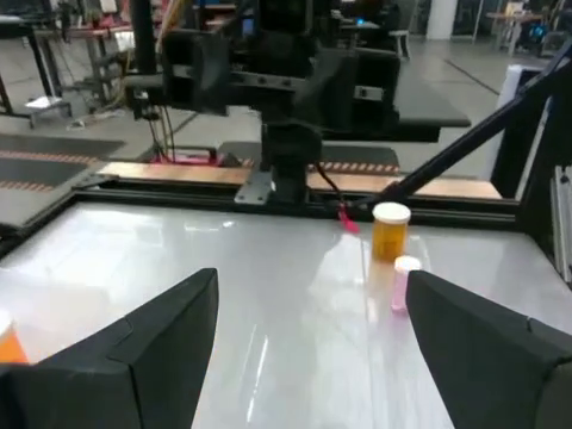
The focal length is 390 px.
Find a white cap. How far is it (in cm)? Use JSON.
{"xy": [391, 212], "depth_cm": 49.9}
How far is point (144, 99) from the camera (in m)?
0.928
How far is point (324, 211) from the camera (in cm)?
60.4
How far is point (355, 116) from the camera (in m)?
0.310
